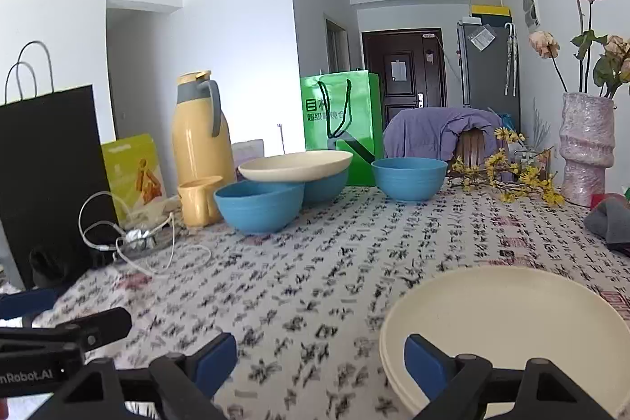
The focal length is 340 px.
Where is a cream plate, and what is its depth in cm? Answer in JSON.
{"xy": [509, 315], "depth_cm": 27.5}
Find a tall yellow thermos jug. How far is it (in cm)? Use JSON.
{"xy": [202, 141], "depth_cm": 66.9}
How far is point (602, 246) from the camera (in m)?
0.378
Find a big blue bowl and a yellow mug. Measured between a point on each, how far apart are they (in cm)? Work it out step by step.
Big blue bowl: at (404, 179), depth ≈ 56.8 cm
Yellow mug: at (199, 208), depth ≈ 55.7 cm
Offset in the image plane ≈ 36.5 cm
Depth offset = 56.8 − 55.7 = 1.1 cm
Total distance = √(offset in the image plane² + depth offset²) = √(36.5² + 1.1²) = 36.5 cm
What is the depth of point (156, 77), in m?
3.206
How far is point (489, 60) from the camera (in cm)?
243.1
